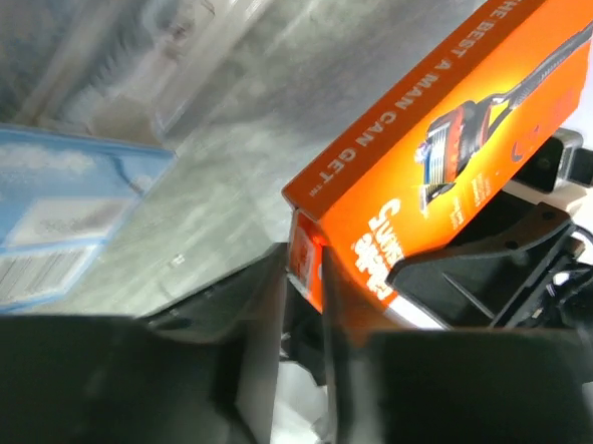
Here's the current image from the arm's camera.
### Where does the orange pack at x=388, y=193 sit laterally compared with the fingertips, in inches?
right 1.3in

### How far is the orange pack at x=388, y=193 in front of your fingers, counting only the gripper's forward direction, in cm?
2.5cm

